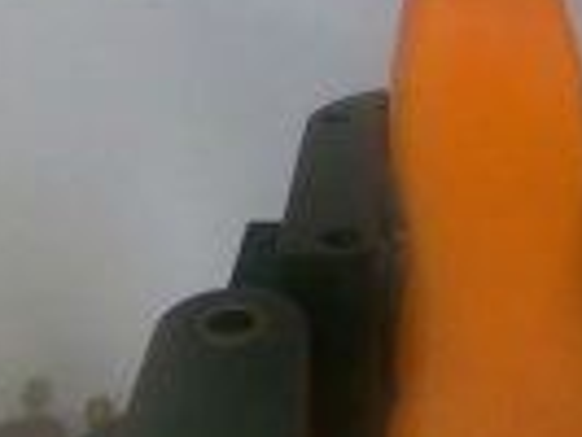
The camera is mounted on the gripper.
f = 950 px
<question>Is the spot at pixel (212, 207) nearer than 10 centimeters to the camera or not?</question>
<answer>No.</answer>
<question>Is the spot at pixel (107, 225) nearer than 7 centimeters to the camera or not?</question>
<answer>No.</answer>
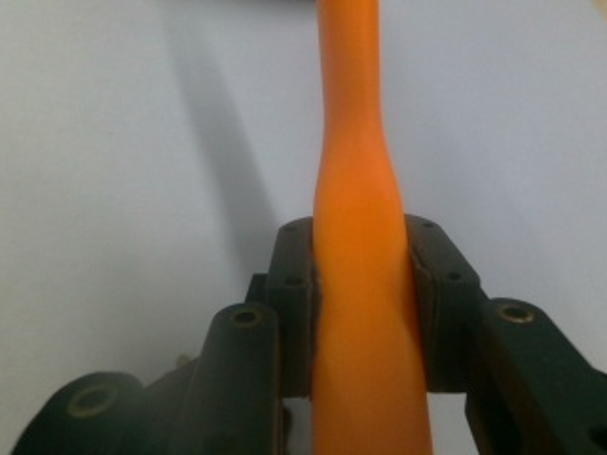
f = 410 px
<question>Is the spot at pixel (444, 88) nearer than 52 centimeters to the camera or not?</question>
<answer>Yes.</answer>
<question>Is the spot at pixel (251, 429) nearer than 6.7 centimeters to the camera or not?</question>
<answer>Yes.</answer>
